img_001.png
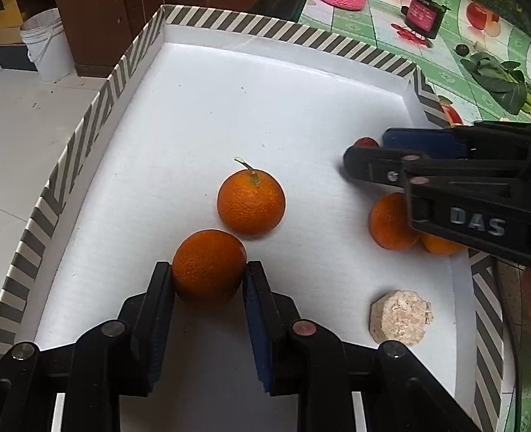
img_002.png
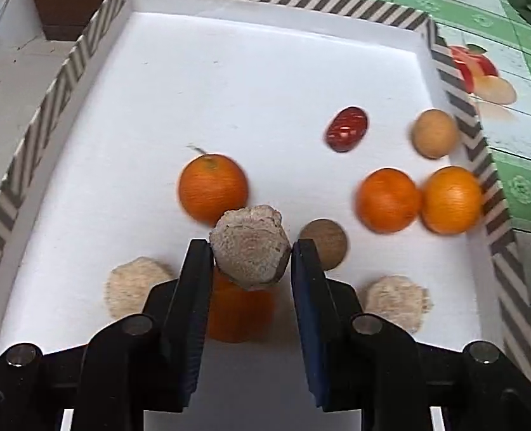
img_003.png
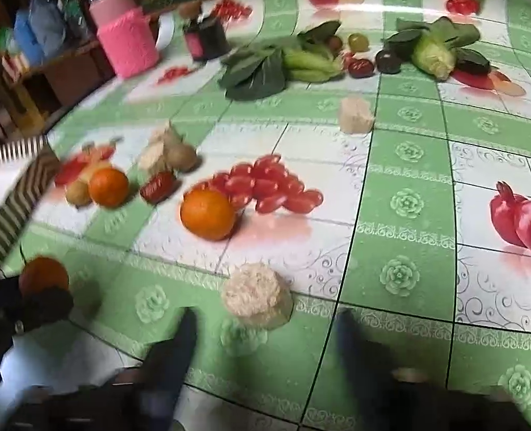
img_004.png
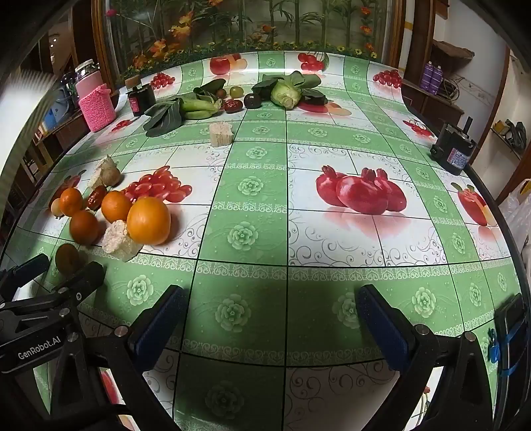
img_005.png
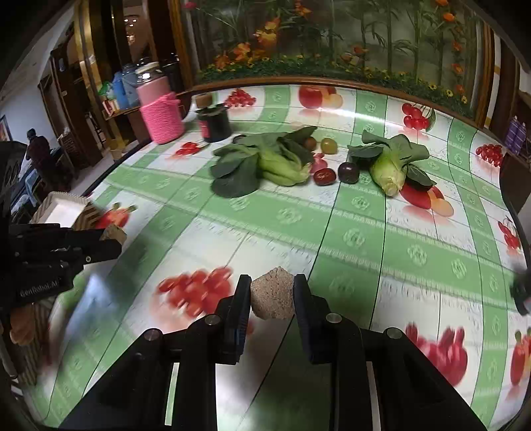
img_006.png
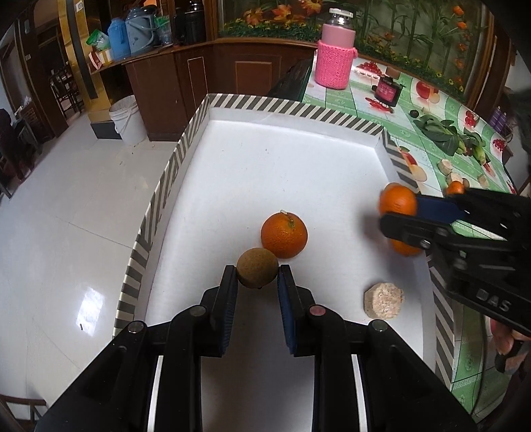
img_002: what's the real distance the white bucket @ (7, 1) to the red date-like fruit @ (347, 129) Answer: ~172.1 cm
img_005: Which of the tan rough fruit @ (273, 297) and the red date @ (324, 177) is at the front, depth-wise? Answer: the tan rough fruit
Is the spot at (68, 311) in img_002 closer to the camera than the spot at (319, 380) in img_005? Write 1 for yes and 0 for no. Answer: 0
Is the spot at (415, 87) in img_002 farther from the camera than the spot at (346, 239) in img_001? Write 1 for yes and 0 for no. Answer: 1
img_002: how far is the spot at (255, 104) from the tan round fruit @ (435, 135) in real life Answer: ~10.4 cm
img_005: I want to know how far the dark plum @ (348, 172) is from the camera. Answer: ~22.1 cm
